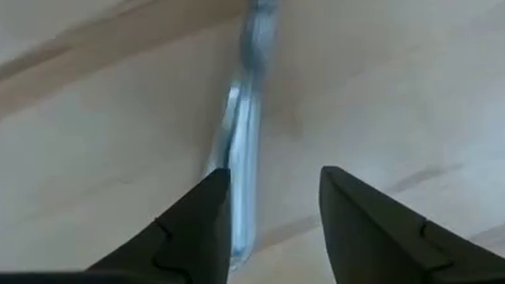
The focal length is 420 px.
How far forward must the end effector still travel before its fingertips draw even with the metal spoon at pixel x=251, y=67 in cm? 1
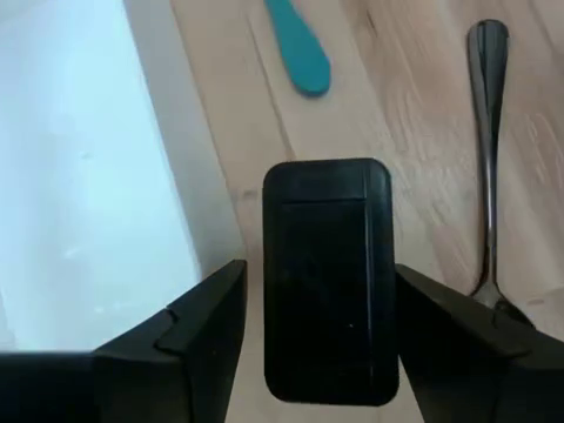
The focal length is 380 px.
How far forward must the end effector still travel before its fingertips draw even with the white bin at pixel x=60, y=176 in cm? 9
